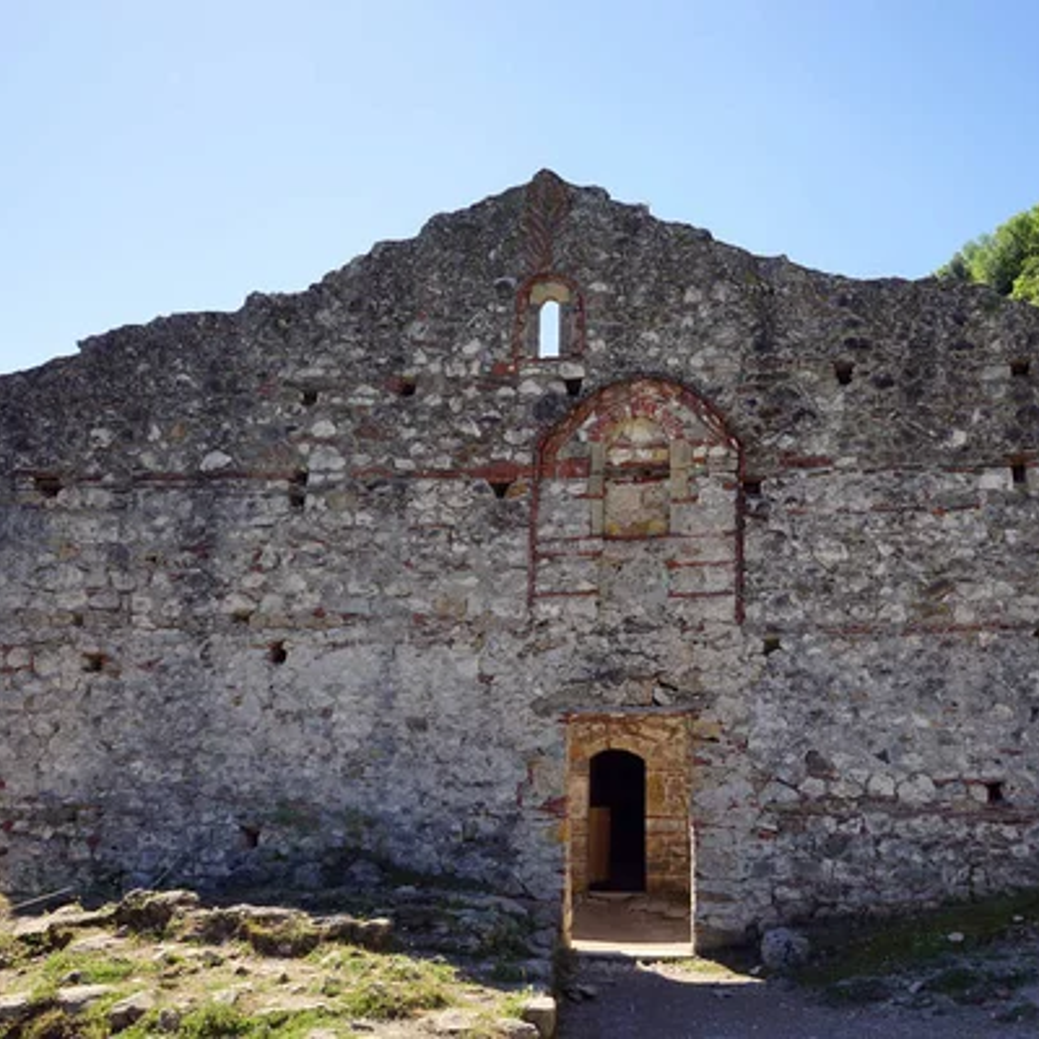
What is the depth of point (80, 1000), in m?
7.219
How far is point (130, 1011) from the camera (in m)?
6.908
